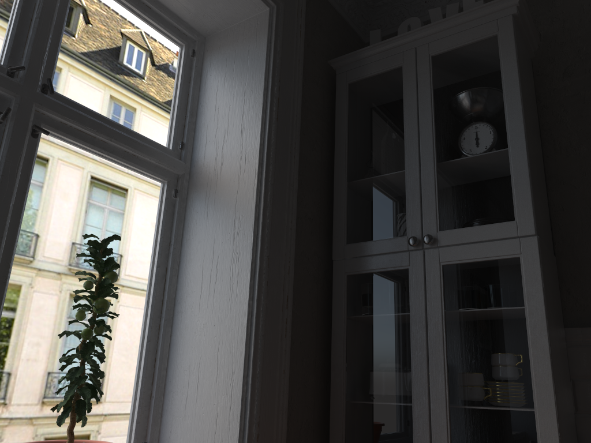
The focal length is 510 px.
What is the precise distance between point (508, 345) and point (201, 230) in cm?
117

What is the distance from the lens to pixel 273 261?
185cm

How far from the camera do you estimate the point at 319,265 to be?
84.9 inches

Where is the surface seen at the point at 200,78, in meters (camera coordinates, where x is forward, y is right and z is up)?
(2.25, -0.51, 0.63)

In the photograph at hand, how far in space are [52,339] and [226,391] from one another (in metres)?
4.24

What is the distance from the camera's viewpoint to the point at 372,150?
2188 mm

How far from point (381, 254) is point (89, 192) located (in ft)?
15.4

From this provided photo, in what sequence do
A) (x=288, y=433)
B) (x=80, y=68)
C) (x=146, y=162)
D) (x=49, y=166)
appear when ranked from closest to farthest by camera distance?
(x=288, y=433) < (x=146, y=162) < (x=49, y=166) < (x=80, y=68)

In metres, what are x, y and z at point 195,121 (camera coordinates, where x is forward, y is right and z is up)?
(2.18, -0.52, 0.43)

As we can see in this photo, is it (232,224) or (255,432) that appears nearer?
(255,432)

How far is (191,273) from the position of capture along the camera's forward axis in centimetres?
193

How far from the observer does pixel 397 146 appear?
6.97ft

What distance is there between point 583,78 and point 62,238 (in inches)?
199

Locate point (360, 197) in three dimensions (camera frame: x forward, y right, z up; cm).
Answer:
(215, 18, 10)

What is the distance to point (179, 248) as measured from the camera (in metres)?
2.00

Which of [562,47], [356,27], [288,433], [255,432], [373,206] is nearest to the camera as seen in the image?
[255,432]

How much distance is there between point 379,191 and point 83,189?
4575mm

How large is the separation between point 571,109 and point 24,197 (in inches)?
82.7

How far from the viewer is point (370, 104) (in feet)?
7.43

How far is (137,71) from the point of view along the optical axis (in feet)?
21.6

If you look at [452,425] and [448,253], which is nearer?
[452,425]

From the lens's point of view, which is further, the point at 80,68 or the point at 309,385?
the point at 80,68

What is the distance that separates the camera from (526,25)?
209 cm
